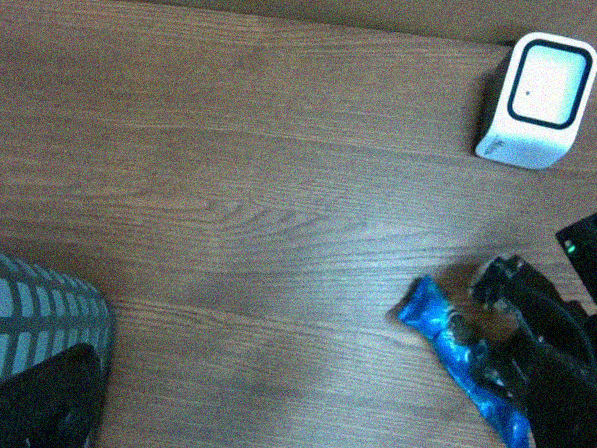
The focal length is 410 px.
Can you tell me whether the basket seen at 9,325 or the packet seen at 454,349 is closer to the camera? basket
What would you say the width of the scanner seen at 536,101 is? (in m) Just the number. 0.093
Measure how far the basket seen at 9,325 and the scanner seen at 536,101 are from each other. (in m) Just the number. 0.501
